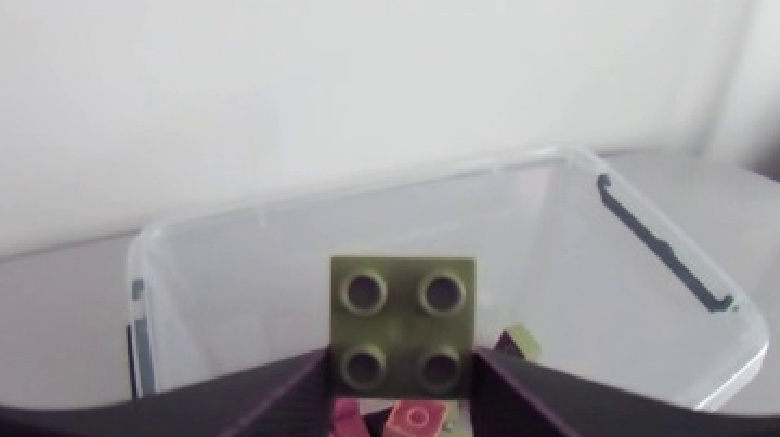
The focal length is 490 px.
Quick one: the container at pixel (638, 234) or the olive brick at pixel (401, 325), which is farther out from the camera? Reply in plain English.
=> As for the olive brick at pixel (401, 325) and the container at pixel (638, 234), the farther away is the container.
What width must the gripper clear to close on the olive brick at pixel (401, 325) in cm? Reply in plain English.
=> Edge to edge, the olive brick at pixel (401, 325) spans 3.0 cm.
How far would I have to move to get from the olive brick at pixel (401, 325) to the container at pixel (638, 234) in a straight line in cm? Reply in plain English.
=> Going straight from the olive brick at pixel (401, 325) to the container at pixel (638, 234) covers 23.3 cm.
